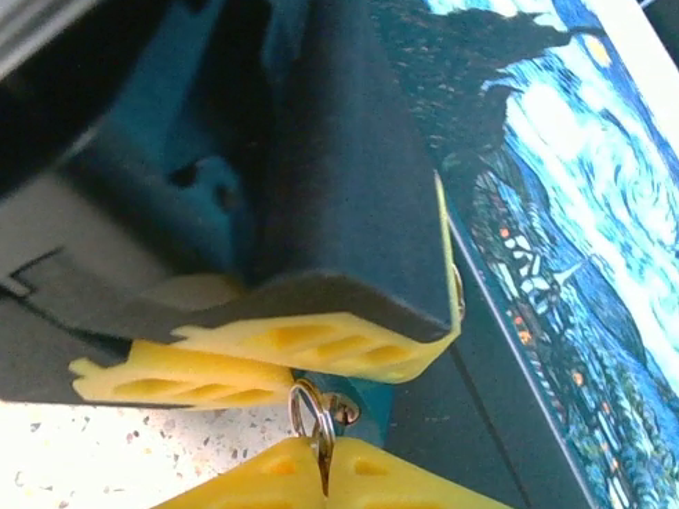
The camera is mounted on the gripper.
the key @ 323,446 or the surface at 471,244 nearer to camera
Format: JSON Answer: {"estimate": "key @ 323,446"}
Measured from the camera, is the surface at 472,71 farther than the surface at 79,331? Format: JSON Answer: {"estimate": true}
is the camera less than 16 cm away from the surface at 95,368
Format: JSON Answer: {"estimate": true}
